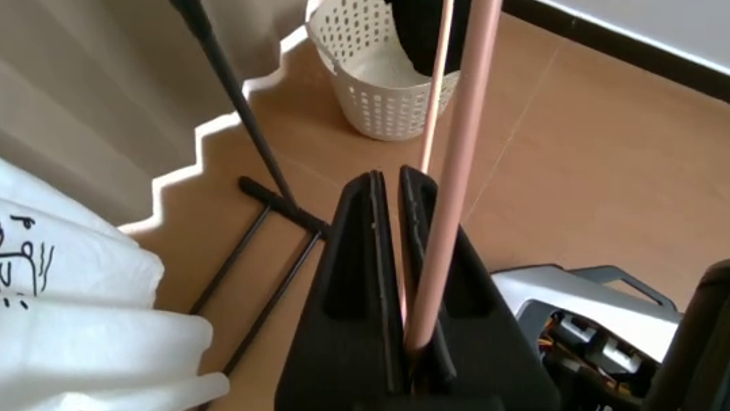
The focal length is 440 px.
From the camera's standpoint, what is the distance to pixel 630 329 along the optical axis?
2.931 ft

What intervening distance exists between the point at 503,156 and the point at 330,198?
59.6 cm

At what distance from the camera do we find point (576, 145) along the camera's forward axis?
1450 millimetres

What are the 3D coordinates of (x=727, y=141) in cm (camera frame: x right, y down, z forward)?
(116.7, -20.7, 141.6)

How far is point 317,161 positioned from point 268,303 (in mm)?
459

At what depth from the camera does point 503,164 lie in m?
1.444

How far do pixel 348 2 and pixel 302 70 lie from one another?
34.7 centimetres

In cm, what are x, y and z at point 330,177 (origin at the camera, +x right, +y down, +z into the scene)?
(-10.8, -8.5, 134.5)

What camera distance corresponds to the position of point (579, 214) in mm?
1358

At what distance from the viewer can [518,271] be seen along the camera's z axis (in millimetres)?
952

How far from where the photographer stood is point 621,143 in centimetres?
143.9

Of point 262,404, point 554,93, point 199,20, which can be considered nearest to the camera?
point 199,20

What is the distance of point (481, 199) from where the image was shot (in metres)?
1.398

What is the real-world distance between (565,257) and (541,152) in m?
0.362

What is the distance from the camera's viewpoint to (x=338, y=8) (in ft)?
4.043

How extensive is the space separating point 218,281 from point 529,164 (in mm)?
1035

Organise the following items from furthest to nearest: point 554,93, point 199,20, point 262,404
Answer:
point 554,93 → point 262,404 → point 199,20

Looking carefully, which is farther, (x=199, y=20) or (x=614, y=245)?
(x=614, y=245)

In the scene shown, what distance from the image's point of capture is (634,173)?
4.578 ft

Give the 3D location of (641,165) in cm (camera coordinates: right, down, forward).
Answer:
(88.1, -12.7, 140.4)

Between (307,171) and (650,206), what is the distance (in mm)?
1063

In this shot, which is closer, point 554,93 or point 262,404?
point 262,404
